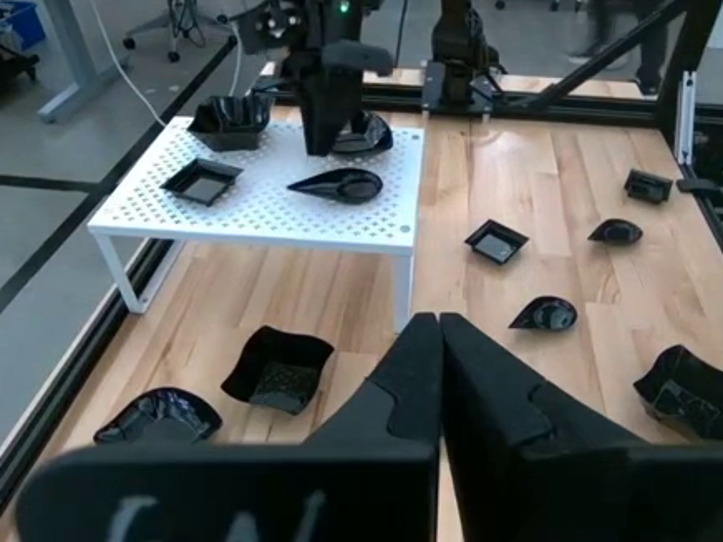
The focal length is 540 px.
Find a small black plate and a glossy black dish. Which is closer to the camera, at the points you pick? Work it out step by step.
Small black plate: at (496, 242), depth ≈ 70.0 cm
Glossy black dish: at (276, 375), depth ≈ 53.1 cm
Depths: 53.1 < 70.0
Answer: glossy black dish
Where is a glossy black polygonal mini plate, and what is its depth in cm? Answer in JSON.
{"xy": [695, 398], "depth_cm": 50.6}
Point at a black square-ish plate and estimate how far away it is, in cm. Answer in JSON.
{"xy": [201, 179], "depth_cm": 55.2}
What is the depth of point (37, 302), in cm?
172.8
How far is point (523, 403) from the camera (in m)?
0.07
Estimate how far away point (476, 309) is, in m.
0.63
